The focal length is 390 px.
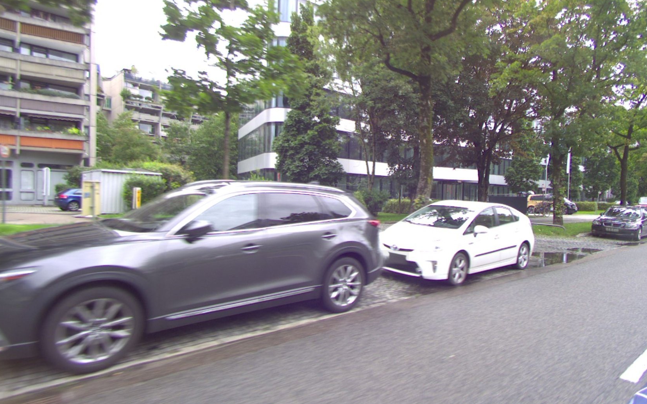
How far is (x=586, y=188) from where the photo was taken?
62.8 metres

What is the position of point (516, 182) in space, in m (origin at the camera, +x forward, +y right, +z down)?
(44.19, 22.33, -2.20)

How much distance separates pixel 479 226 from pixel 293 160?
1794 cm

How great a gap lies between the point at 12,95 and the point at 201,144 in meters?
16.6

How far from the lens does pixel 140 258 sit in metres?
3.65

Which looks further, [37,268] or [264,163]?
[264,163]

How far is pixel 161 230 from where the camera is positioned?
12.7 ft

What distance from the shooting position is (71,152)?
32.4m

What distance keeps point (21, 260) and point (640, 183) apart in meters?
89.7

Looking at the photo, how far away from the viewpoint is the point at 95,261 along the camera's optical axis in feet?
11.4

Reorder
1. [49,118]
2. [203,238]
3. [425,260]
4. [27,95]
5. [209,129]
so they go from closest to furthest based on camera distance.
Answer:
[203,238] < [425,260] < [27,95] < [49,118] < [209,129]

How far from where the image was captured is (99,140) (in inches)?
1549

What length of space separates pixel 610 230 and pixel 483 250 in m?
12.7

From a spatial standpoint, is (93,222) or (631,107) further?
(631,107)

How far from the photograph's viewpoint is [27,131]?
3003cm

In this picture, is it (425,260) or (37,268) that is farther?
(425,260)

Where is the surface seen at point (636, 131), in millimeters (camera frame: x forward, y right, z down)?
(25996, 21575, -4693)

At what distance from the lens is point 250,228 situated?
4439mm

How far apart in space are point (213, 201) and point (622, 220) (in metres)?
18.0

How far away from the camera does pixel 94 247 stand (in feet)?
11.8

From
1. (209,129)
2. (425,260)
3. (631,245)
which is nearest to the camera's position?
(425,260)

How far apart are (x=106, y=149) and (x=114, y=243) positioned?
134 feet

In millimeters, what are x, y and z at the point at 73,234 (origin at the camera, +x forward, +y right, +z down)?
(3671, -2306, 291)
